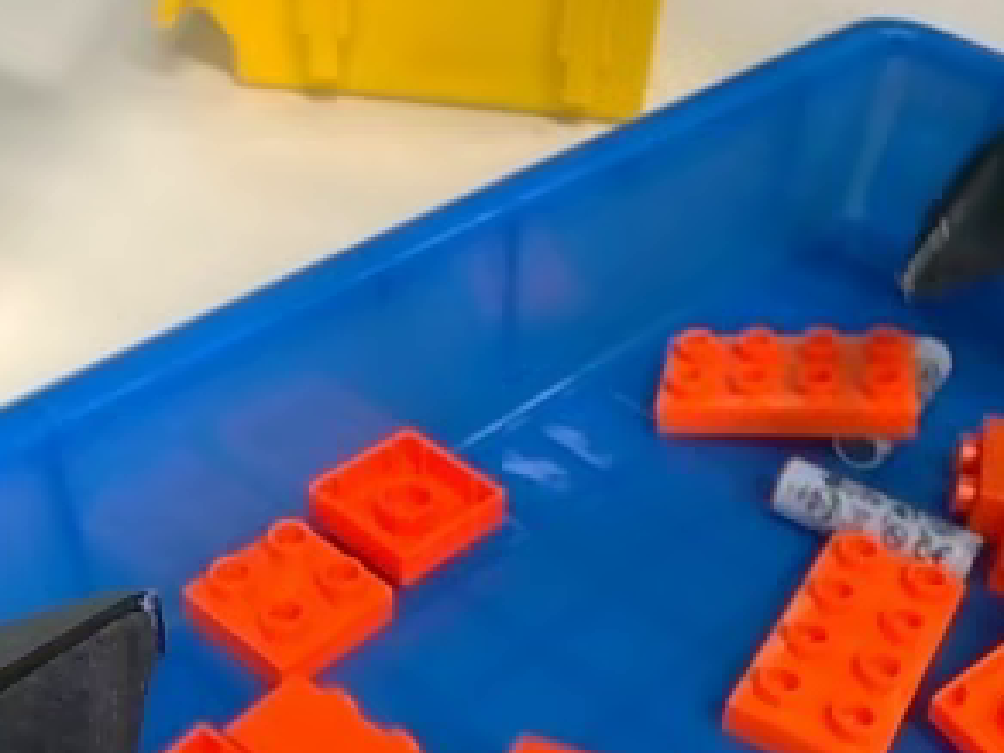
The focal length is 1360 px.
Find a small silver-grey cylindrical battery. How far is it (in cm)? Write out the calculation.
Location: (826, 503)
Endpoints: (780, 481), (972, 564)
Size in the image = √((972 − 780)² + (564 − 481)²) = 209 px
Actual size ≈ 4.5 cm
Distance from the camera = focal length × actual size ÷ size in the image = 1360 × 4.5 ÷ 209 = 29.3 cm
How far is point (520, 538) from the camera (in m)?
0.30
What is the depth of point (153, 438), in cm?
24.6
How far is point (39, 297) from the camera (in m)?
0.36
